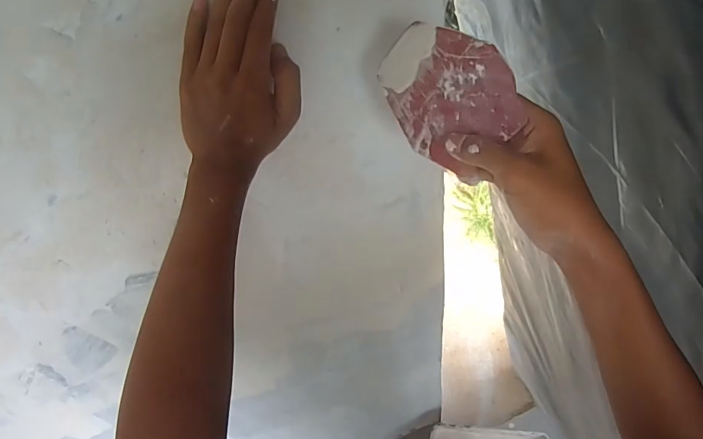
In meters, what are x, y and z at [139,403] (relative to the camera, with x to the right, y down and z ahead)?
(-0.142, 0.114, 0.261)

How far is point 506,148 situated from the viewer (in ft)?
0.914

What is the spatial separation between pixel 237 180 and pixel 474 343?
152.1cm

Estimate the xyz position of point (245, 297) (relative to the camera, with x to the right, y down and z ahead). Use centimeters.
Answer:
(-12.3, 8.7, 51.6)

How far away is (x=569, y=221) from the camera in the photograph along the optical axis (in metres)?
0.269

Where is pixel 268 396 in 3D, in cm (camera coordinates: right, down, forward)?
(-14.0, 27.9, 70.0)

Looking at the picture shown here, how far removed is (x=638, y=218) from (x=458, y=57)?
0.200 metres

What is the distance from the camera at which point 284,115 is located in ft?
1.114

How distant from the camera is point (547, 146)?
27.2 centimetres

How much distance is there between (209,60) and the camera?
0.307 metres

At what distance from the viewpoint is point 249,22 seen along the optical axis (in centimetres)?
29.5

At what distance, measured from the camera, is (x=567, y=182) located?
26.6 cm

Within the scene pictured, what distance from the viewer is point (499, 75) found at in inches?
10.86

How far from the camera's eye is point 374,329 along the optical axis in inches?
25.77

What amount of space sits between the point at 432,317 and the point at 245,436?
0.417 m
